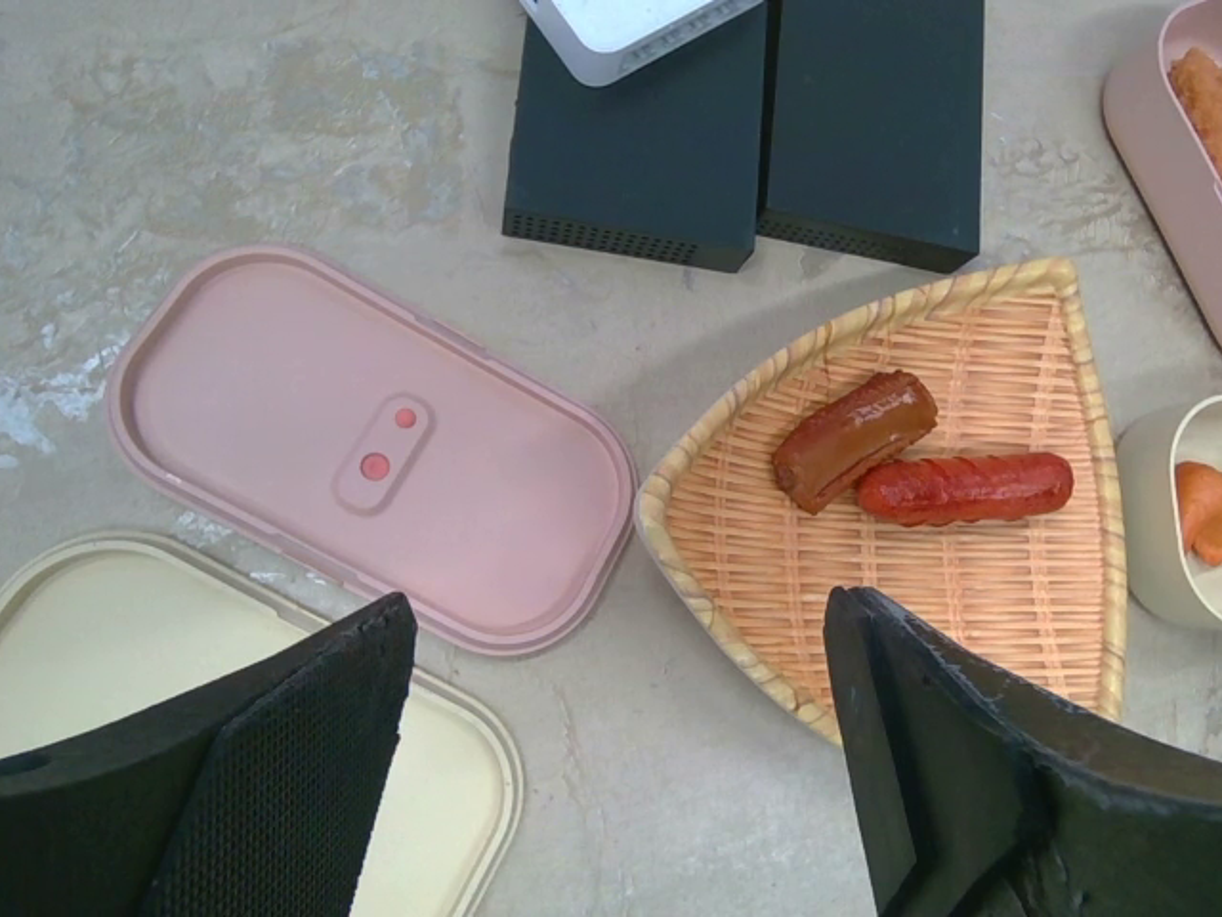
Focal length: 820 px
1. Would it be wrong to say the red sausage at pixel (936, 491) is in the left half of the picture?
Yes.
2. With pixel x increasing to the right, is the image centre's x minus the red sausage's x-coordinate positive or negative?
Negative.
